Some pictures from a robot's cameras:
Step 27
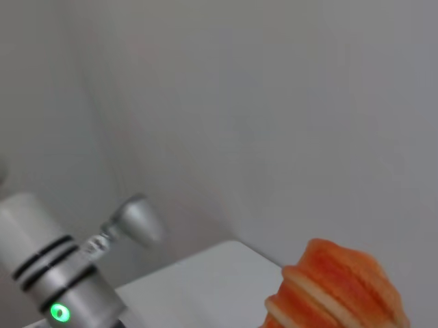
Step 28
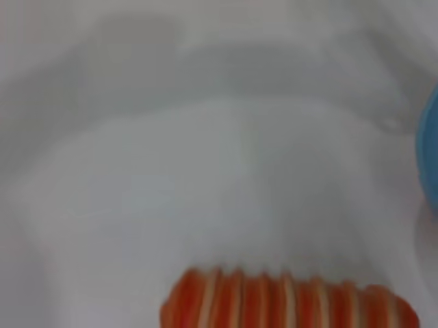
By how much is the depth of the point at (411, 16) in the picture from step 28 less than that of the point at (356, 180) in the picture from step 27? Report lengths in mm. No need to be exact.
89 mm.
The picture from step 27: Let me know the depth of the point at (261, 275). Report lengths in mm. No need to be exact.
Around 711 mm.
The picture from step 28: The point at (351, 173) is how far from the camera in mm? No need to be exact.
Around 306 mm.
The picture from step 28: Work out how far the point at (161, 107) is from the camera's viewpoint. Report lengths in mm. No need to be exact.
Around 337 mm.
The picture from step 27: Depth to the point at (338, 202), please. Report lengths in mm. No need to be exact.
Around 524 mm.
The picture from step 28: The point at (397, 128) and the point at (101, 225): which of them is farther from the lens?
The point at (397, 128).
